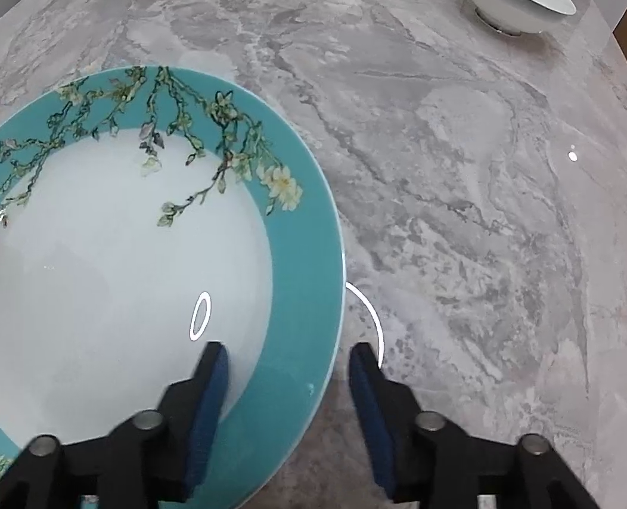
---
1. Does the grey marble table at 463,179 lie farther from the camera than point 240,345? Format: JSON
{"estimate": true}
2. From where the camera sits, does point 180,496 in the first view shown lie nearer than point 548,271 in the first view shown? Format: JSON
{"estimate": true}
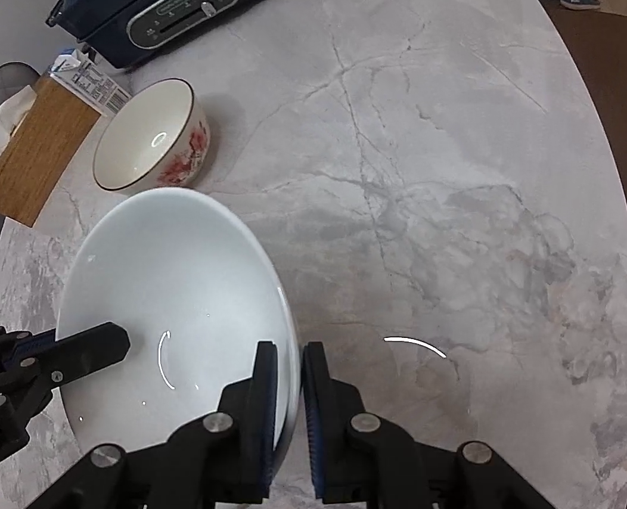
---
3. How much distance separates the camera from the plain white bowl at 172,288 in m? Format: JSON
{"estimate_m": 0.168}
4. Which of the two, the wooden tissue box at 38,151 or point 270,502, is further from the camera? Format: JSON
{"estimate": "wooden tissue box at 38,151"}
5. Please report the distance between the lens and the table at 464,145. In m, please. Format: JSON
{"estimate_m": 0.245}
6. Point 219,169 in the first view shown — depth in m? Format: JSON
{"estimate_m": 0.167}
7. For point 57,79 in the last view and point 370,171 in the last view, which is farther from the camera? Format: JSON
{"estimate": "point 57,79 in the last view"}
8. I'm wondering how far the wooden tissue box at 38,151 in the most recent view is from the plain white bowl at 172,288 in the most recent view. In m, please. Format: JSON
{"estimate_m": 0.398}
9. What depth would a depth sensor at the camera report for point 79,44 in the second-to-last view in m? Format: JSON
{"estimate_m": 0.228}
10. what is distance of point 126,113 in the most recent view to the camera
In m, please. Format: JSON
{"estimate_m": 0.303}
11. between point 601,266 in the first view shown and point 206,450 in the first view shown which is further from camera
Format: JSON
{"estimate": "point 601,266 in the first view shown"}
